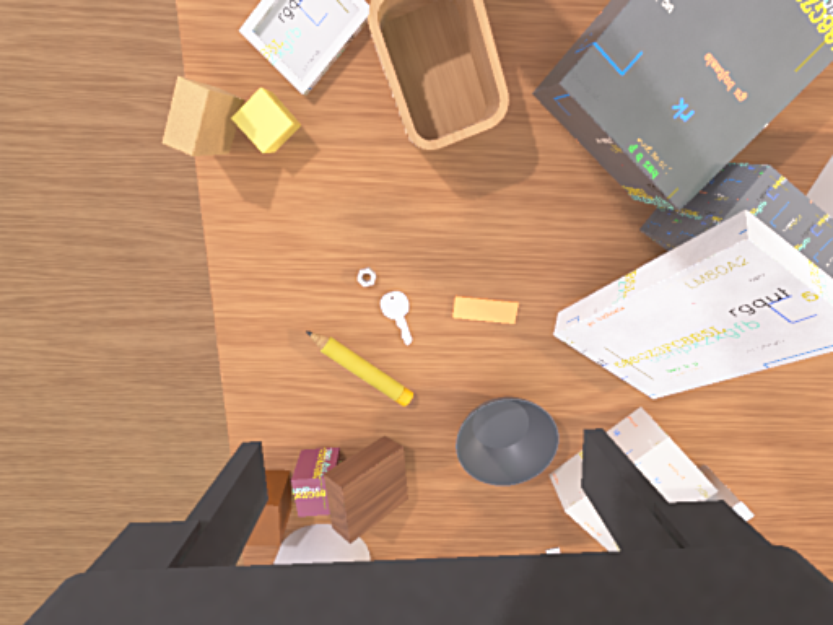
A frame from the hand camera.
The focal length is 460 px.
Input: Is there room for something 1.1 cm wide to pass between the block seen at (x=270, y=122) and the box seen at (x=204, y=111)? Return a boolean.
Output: False
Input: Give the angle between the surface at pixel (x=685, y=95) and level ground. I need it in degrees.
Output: 0 degrees
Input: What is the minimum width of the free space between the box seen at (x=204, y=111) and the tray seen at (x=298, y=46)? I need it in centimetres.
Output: 4.0 cm
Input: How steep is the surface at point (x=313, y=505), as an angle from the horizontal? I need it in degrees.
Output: 0 degrees
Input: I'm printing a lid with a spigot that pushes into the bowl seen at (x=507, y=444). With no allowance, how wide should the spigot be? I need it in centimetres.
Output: 10.8 cm
